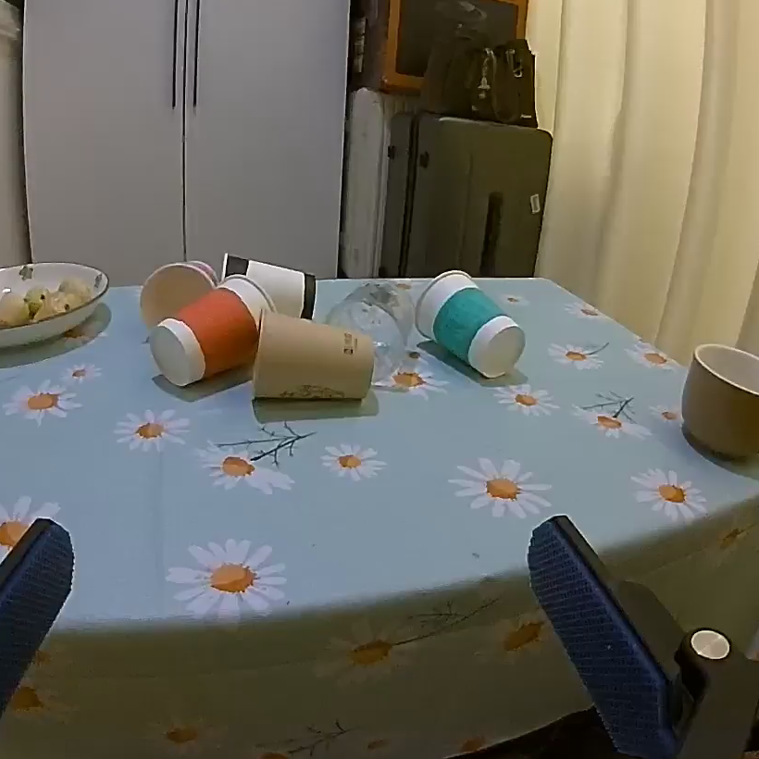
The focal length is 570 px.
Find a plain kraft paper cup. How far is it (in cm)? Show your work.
Location: (314, 360)
Edges: (255, 354), (372, 376)
Size in the image = sqrt((372 - 255)**2 + (376 - 354)**2) = 119 px
Physical size ~ 9.0 cm
Distance = focal length * physical size / size in the image = 570 * 9.0 / 119 = 43.1 cm
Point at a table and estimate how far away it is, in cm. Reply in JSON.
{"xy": [395, 580], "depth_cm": 28.5}
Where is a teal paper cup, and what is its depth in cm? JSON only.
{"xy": [469, 323], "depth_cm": 49.4}
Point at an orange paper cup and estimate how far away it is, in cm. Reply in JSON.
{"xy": [207, 337], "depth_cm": 44.7}
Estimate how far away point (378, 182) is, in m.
1.63
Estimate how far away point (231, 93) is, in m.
1.60
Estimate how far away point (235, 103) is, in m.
1.61
